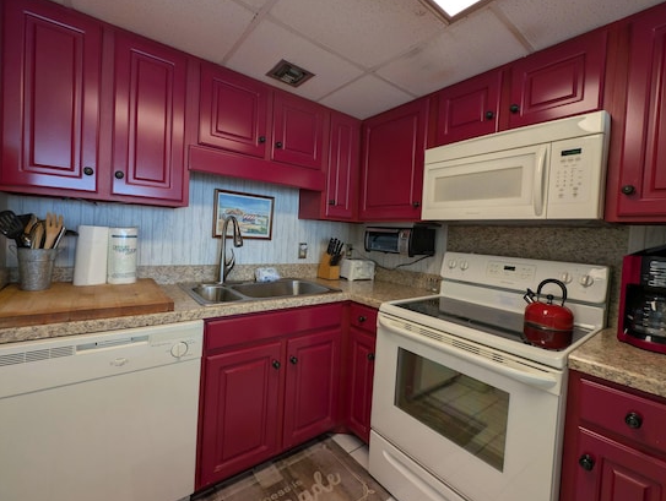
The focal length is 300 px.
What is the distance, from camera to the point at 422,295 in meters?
1.87

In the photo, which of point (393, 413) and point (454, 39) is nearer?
point (454, 39)

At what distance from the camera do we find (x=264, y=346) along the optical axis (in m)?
1.51

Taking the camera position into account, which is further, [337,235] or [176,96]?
[337,235]

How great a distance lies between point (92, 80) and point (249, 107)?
0.71 meters

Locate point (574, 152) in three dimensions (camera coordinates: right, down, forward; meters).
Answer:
(0.96, -0.39, 1.19)

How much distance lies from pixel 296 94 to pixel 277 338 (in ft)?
4.85

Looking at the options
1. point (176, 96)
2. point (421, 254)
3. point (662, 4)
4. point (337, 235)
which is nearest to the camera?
point (662, 4)

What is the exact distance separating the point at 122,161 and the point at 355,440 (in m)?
1.98

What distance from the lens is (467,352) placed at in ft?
3.90

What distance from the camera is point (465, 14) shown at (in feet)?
3.64

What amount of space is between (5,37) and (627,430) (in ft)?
8.23

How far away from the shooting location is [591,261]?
1.43 m

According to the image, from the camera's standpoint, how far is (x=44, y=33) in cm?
117

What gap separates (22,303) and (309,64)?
159 cm

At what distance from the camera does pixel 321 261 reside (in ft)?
7.84

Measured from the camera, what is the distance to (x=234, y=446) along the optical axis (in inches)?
58.1

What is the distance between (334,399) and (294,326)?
0.57m

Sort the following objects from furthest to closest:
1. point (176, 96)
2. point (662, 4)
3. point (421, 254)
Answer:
point (421, 254) → point (176, 96) → point (662, 4)

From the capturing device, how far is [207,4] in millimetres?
1140

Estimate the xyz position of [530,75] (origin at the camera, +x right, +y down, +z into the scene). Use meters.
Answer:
(0.91, -0.81, 1.36)

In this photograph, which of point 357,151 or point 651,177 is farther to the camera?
point 357,151

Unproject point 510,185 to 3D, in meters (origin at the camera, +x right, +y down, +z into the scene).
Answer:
(0.81, -0.30, 1.37)
